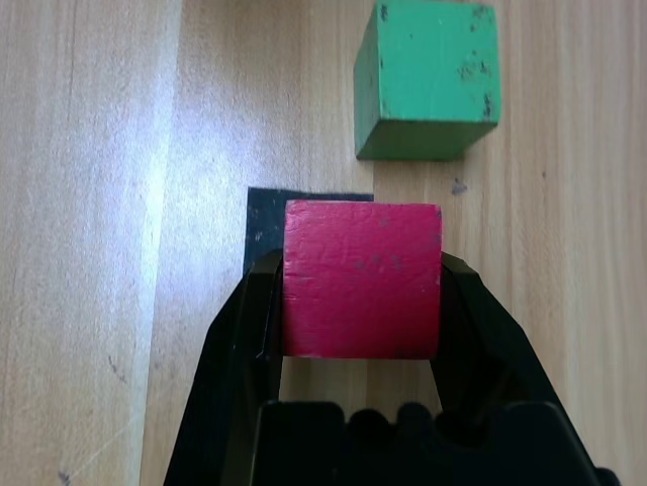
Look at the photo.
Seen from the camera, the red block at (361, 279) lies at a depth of 10.4 centimeters.
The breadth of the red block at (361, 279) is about 4.0 centimeters.
